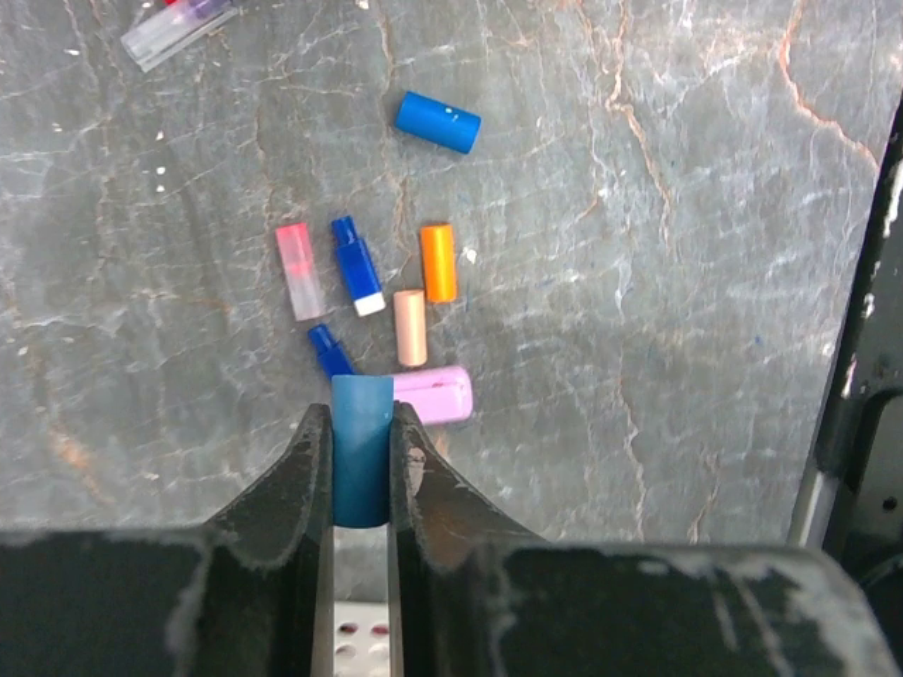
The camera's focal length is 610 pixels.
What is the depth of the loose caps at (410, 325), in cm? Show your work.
Real size ≈ 3.2 cm
Endpoints: (408, 291), (414, 367)
Apparent size = √((414 − 408)² + (367 − 291)²) = 76 px
Distance = focal length × real size / apparent size = 610 × 3.2 / 76 = 25.7 cm
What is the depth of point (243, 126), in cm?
24.4
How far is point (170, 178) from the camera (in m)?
0.25
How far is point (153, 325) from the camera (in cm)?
26.4
